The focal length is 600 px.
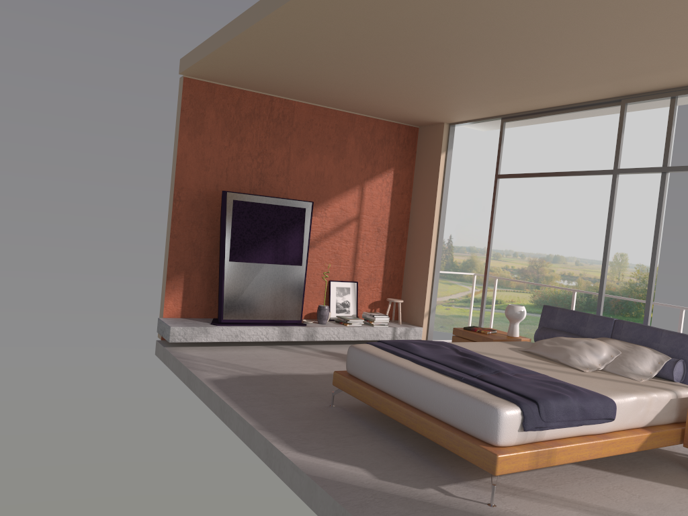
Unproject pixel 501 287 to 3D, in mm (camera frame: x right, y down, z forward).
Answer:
(6539, 1241, 24729)

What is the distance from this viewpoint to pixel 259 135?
297 inches

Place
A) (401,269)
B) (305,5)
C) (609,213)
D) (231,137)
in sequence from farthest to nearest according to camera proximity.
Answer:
(401,269) > (231,137) > (609,213) > (305,5)

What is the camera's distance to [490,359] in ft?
16.1

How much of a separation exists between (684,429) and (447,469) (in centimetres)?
192

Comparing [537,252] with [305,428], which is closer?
[305,428]

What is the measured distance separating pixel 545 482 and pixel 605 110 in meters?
4.49

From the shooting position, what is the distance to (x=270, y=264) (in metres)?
7.31

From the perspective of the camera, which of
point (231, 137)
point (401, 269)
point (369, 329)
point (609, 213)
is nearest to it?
point (609, 213)

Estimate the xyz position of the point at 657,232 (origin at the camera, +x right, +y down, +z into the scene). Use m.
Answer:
(2.99, -0.25, 5.69)

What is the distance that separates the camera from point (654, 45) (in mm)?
4532

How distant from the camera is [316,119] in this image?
795cm

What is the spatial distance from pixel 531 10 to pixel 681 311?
3783 mm

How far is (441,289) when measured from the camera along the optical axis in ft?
82.4

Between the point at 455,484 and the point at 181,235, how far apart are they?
465 cm

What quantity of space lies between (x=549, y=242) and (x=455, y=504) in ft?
73.4

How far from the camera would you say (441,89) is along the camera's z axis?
6.50 metres

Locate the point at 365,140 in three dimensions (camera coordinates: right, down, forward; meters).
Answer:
(0.30, -1.64, 8.35)

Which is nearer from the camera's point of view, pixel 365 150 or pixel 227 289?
pixel 227 289

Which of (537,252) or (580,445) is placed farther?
(537,252)

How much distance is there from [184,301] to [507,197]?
19610mm

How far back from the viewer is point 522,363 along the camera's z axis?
499cm

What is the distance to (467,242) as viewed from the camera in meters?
24.9
